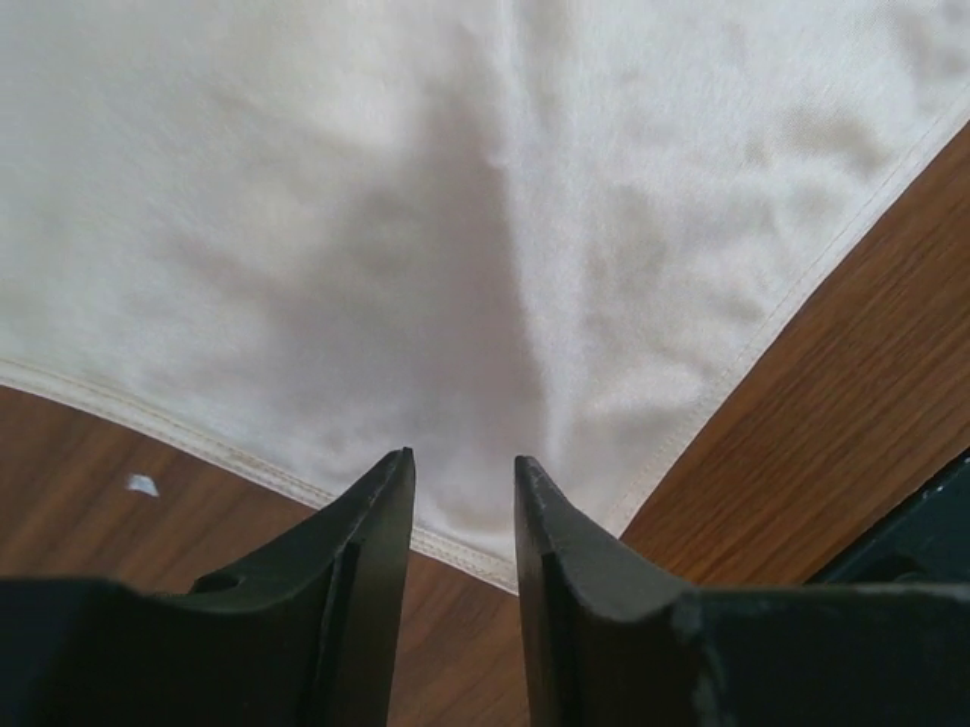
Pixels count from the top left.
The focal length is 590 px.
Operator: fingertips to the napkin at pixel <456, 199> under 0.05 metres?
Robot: Nope
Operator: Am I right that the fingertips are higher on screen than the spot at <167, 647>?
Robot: Yep
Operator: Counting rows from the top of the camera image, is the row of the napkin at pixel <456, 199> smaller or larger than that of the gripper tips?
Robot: Smaller
